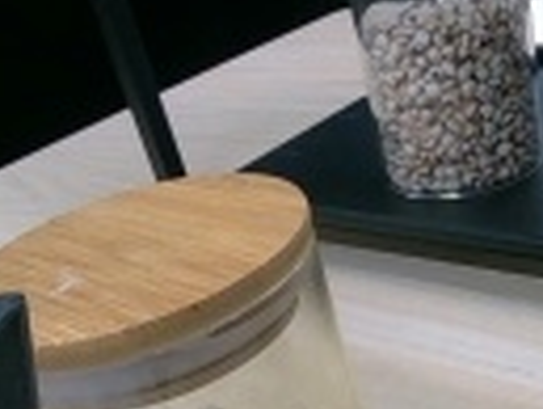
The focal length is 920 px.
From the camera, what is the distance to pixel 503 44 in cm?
35.3

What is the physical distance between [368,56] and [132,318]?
0.23 metres

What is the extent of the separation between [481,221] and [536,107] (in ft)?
0.21

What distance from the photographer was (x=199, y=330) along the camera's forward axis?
16.1 centimetres

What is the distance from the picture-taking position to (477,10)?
34.6cm

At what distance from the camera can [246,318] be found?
0.17 meters

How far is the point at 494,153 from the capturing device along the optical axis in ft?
1.18

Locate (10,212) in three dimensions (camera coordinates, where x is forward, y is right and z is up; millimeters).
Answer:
(518, -140, -6)

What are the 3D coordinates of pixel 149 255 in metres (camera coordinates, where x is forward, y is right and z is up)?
(0.182, -0.023, -0.010)

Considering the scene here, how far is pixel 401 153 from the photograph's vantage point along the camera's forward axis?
377 millimetres

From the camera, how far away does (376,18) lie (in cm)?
36.0

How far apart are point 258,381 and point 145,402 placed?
0.02 metres

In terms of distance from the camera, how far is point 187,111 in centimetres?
62.4

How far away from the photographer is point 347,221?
14.17 inches

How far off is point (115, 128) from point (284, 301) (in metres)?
0.47

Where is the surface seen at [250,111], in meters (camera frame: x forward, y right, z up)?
(0.587, -0.011, 0.057)

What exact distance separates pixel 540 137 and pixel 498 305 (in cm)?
11.3
